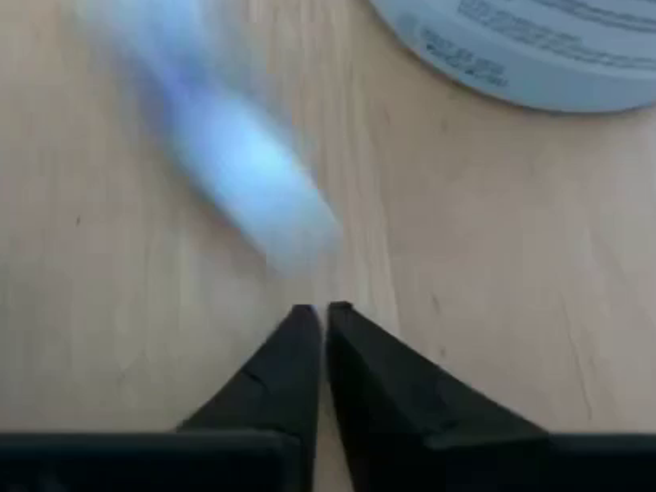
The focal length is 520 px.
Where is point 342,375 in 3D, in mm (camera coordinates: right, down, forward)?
(2, 23, 92)

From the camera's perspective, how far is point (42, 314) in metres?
0.094

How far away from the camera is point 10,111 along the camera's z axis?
0.103 metres

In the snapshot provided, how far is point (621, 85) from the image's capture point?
110mm

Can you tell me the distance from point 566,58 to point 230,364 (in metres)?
0.087

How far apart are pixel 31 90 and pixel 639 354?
0.136 m

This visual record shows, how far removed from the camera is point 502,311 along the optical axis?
106 millimetres

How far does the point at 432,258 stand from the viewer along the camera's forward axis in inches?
4.20

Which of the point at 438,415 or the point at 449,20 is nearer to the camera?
the point at 438,415

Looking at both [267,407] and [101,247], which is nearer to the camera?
[267,407]

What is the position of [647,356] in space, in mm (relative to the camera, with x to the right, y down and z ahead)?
(61, 21, 107)

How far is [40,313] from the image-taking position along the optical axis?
0.094 m

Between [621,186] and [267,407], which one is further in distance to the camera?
[621,186]

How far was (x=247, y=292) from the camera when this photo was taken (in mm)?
101

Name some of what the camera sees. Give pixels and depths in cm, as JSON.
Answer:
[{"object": "small white tube", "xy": [236, 138], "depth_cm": 10.8}]

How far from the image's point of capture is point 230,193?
0.344ft

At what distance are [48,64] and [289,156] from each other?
0.188 feet
